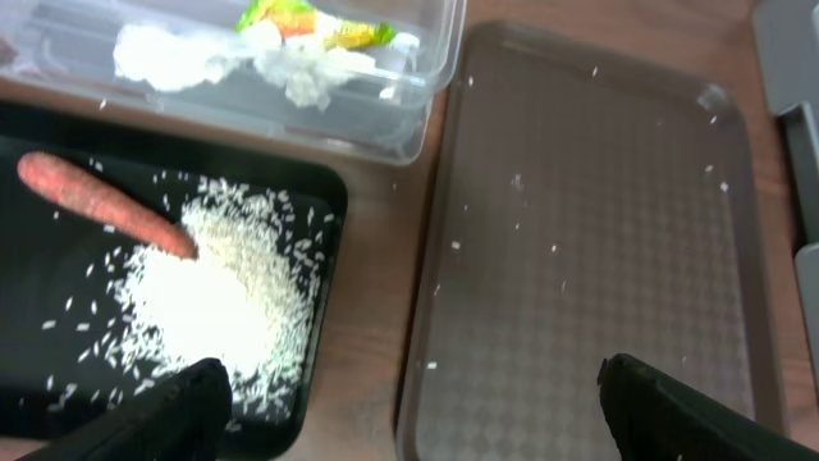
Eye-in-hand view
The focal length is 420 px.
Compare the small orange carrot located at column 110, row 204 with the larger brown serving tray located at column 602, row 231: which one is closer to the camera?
small orange carrot
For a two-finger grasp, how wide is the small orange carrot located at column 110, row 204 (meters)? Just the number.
0.024
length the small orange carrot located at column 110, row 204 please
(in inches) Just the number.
4.9
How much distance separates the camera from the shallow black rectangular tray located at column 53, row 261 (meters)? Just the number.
0.273
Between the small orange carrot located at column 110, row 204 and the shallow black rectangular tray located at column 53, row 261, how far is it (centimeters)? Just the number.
5.6
